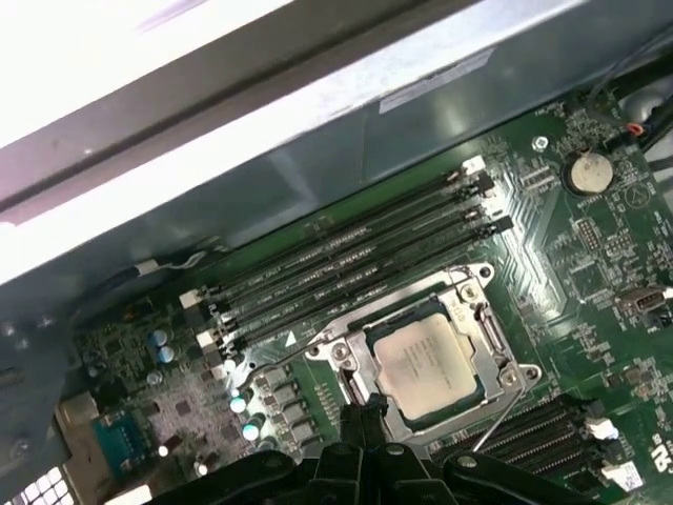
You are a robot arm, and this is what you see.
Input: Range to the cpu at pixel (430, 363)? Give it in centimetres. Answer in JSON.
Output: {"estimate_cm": 20.3}
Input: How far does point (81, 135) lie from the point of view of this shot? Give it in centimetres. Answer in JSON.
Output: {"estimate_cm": 6.2}
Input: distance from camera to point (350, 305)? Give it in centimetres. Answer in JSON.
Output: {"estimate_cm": 21.3}
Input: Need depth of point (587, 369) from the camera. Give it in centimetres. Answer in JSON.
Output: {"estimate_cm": 20.8}
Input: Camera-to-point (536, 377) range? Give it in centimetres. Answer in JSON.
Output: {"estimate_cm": 20.8}
